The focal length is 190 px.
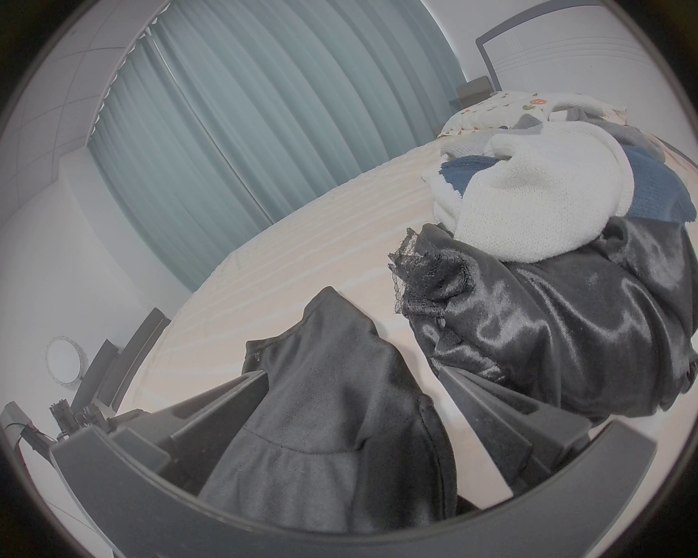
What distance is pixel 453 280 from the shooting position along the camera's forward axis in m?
0.099

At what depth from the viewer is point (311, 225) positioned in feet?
1.807

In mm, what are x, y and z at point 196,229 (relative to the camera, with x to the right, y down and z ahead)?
(-1392, -461, 1408)

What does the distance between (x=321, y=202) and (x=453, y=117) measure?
27.93 inches

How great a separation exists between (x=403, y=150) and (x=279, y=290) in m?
1.278

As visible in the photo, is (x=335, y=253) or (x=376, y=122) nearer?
(x=335, y=253)

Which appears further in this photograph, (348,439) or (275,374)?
(275,374)

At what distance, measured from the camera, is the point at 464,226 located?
105mm

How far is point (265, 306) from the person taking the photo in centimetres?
30.4

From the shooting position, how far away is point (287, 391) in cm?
13.9

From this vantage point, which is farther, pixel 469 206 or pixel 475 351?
pixel 469 206

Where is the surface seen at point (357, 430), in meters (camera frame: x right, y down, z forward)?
(0.006, 0.091, 0.095)

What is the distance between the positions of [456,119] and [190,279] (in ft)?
8.850

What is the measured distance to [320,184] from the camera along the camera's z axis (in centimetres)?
123.4

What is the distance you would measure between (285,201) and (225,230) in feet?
2.083

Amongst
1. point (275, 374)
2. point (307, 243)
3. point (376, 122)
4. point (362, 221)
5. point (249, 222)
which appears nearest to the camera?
point (275, 374)

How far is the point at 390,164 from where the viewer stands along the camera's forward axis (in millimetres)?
720

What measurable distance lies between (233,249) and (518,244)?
6.196 feet

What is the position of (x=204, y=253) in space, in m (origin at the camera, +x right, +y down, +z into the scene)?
(-1.429, -0.257, 1.580)

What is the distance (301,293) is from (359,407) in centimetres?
19.4

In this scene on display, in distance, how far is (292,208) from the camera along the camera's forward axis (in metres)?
1.343

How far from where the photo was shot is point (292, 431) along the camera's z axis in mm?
112

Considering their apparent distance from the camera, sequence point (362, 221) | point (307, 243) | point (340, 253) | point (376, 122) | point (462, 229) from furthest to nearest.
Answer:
point (376, 122), point (307, 243), point (362, 221), point (340, 253), point (462, 229)
